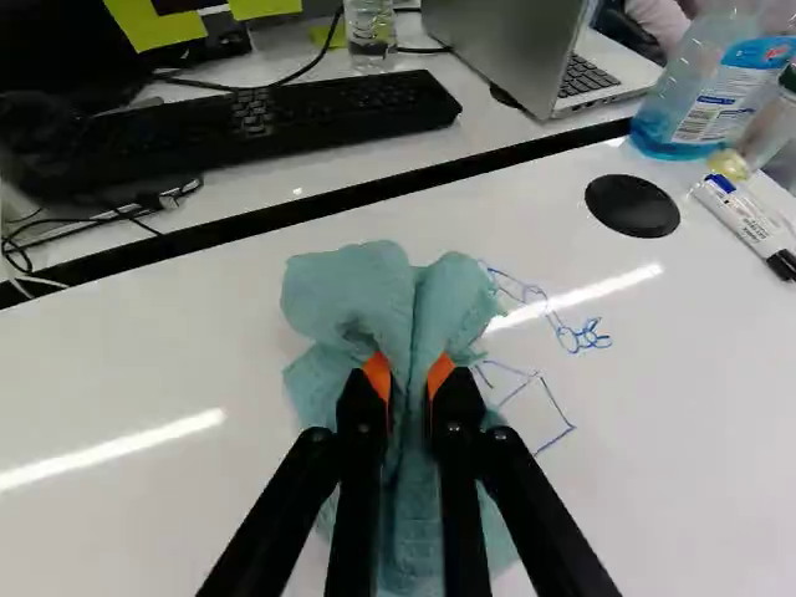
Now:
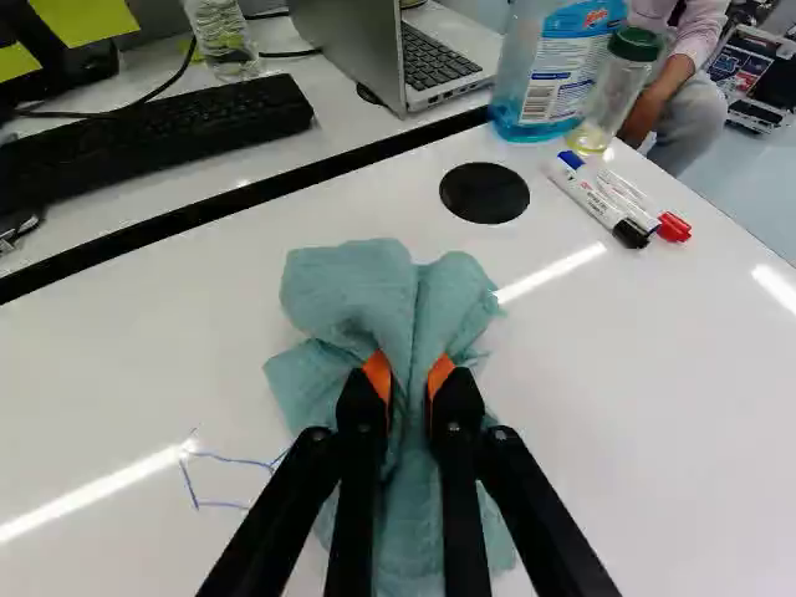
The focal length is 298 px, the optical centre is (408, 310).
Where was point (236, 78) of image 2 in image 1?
[372, 70]
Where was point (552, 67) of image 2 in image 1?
[721, 93]
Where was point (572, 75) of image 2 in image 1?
[736, 102]
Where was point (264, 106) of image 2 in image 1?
[413, 99]
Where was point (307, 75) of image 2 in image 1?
[442, 73]
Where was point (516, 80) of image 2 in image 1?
[678, 100]
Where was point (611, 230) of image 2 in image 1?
[765, 260]
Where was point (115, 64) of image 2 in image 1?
[247, 42]
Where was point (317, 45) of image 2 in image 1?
[447, 44]
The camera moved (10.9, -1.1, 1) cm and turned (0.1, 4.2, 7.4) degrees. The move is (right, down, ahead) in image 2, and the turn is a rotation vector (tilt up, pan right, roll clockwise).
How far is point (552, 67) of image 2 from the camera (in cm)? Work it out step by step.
Match in image 1: (721, 93)
Lens distortion: too large to triangulate
Depth by eye ≈ 27.2 cm
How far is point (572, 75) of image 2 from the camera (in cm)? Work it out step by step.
Match in image 1: (736, 102)
Lens distortion: too large to triangulate
Depth by eye ≈ 27.9 cm
